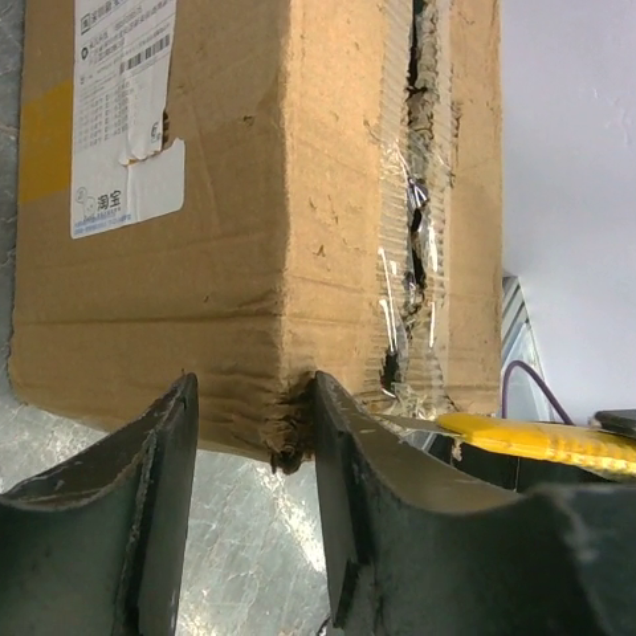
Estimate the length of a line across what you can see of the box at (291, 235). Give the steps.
True size ≈ 22.1 cm
Opposite edges: (17, 235), (500, 235)
Size in the image = 500 - 17 = 483 px
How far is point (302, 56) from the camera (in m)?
0.138
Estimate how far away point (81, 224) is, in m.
0.202
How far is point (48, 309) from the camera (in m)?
0.222
